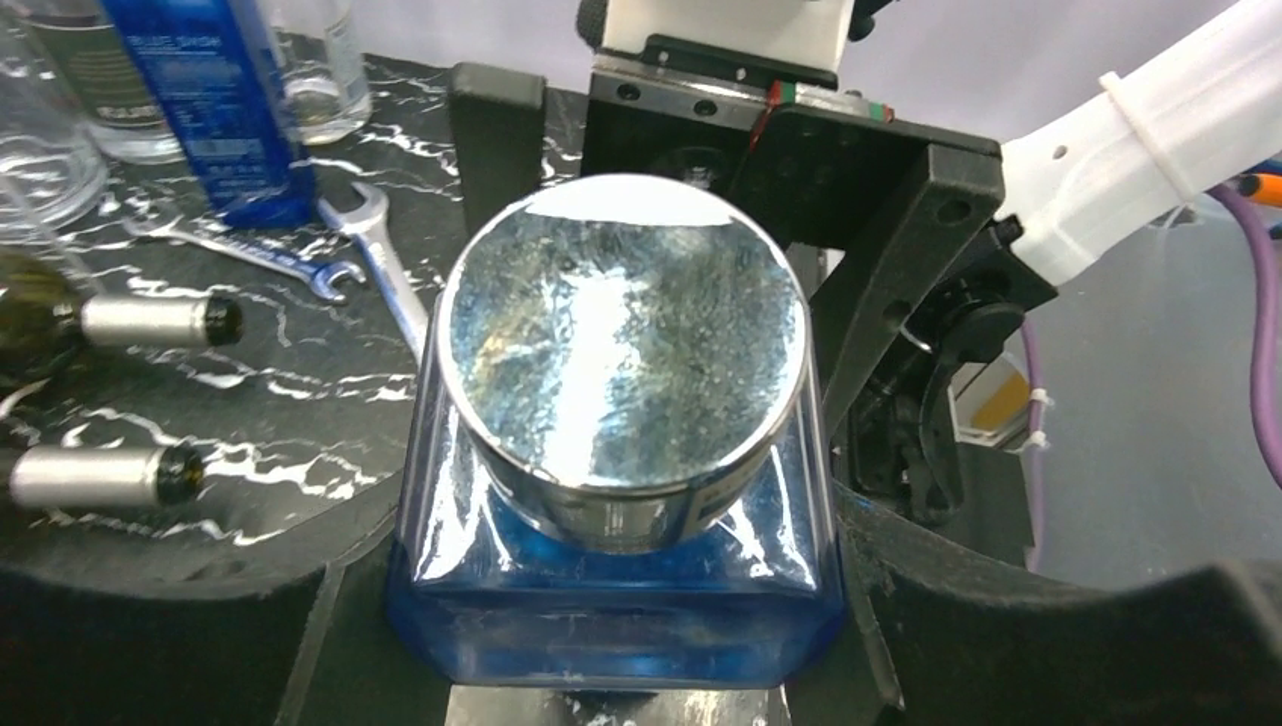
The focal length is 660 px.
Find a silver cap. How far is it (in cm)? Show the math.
Position in the image: (620, 333)
Edge pixels: (472, 440), (789, 271)
Apparent span = √((789 − 472)² + (440 − 271)²) = 359 px
Physical span ≈ 3.8 cm
Distance from the camera = focal length × physical span / apparent span = 660 × 3.8 / 359 = 7.0 cm
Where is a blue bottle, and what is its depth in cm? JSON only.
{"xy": [616, 552], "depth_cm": 7.5}
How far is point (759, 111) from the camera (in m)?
0.164
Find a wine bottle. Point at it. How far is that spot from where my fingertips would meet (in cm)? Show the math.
Where the fingertips would meet: pixel (618, 447), depth ≈ 14.9 cm
Wine bottle: pixel (50, 475), depth ≈ 29.6 cm
Forward = object depth − fingertip depth = 29.6 − 14.9 = 14.7 cm
Right of the fingertips ≈ -26.3 cm
Down from the fingertips ≈ 3.1 cm
Distance = √(forward² + right² + down²) = √(14.7² + (-26.3)² + 3.1²) = 30.3 cm
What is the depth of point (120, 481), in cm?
30.1
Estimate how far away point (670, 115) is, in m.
0.169
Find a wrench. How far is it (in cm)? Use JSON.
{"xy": [162, 226], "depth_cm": 44.6}
